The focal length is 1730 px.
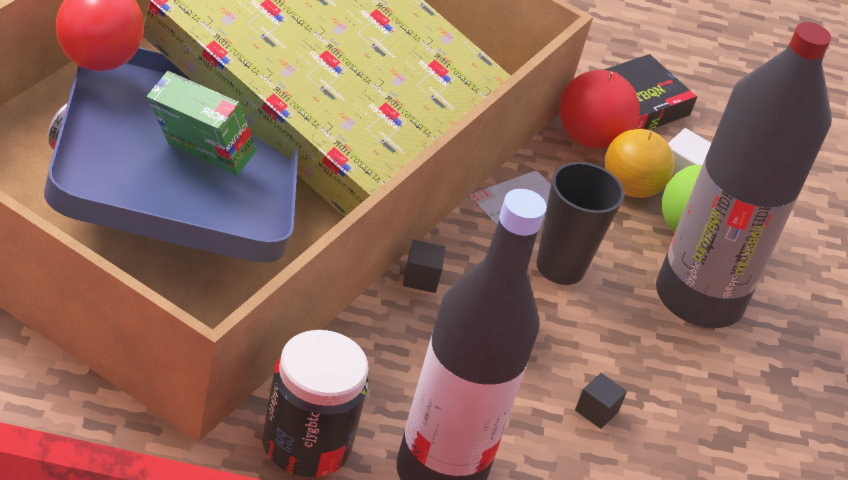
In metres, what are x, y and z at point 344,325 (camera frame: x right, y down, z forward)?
(-0.070, 0.075, 1.517)

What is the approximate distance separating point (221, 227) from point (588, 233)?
0.329 m

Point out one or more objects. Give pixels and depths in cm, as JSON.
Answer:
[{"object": "bottle", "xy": [476, 356], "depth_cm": 127.4}]

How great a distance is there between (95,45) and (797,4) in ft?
2.893

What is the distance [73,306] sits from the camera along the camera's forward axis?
139.4 cm

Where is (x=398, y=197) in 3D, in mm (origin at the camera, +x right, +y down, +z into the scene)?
(-22, -37, 1499)

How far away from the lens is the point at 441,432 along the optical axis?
1.338 meters

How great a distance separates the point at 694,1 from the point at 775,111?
0.573m

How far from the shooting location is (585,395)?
147.9 centimetres

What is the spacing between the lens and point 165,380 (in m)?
1.375

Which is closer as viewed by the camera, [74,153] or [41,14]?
[74,153]

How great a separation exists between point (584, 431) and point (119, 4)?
558mm

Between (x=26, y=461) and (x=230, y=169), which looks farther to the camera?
(x=230, y=169)

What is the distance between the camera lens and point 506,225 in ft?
3.998

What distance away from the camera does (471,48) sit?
5.468 feet

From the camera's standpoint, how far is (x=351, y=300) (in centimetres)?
153.5

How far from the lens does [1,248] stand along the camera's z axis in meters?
1.410

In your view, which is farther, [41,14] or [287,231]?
[41,14]
